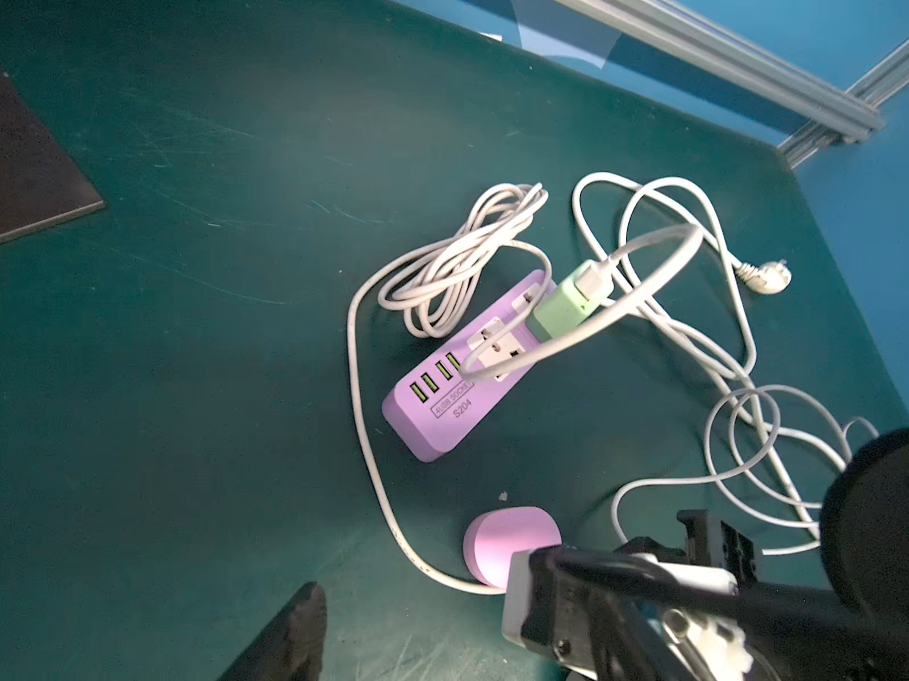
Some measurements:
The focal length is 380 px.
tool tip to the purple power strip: 0.131 m.
